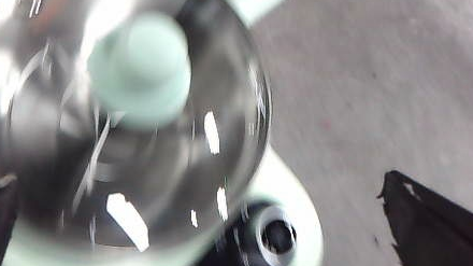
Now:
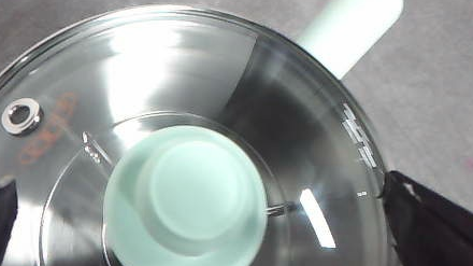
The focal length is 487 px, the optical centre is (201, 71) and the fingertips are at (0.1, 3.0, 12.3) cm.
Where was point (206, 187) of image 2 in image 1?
[160, 49]
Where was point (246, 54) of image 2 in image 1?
out of view
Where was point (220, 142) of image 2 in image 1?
[170, 29]
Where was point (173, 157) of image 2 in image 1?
[142, 29]
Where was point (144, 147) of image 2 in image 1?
[118, 28]
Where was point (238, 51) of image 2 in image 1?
out of view
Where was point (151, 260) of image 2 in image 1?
[115, 95]
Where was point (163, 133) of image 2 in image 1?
[134, 19]
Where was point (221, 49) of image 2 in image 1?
out of view
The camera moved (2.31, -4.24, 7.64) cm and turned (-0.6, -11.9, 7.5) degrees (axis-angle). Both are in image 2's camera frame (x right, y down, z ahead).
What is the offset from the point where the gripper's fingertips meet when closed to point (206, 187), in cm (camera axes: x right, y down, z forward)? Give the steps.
In image 1: (160, 49)
Lens distortion: small
Corrected for the turn = (160, 49) rotated by (0.6, 11.9, -7.5) degrees = (258, 43)
Shift in y = 43 - 187 = -144 px
Pixels from centre = 43 - 71 = -28 px
Depth = (focal length × move down - pixels from centre × move ahead) / shift = (487 × (-4.24) - (-28) × 7.64) / (-144) = (-2064.88 - (-213.92)) / (-144) = -1850.96 / (-144) = 12.9 cm
Right of the camera = (x - centre x) × depth / focal length = (206 - 201) × 12.9 / 487 = 0.1 cm
Down from the camera = (y - centre y) × depth / focal length = (187 - 71) × 12.9 / 487 = 3.1 cm
Offset = (right, down, depth) - fingertips = (0.1, 3.1, 12.9) - (0.1, 3.0, 12.3) = (0.0, 0.1, 0.6) cm
Between the fingers? yes
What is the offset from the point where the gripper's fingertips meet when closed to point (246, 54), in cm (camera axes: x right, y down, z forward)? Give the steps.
In image 1: out of view, so can't triangulate
Estimated depth ≈ 19.4 cm
Right of the camera = (x - centre x) × depth / focal length = (246 - 201) × 19.4 / 487 = 1.8 cm
Down from the camera = (y - centre y) × depth / focal length = (54 - 71) × 19.4 / 487 = -0.7 cm
Offset = (right, down, depth) - fingertips = (1.8, -0.7, 19.4) - (0.1, 3.0, 12.3) = (1.7, -3.7, 7.1) cm
Between the fingers? no
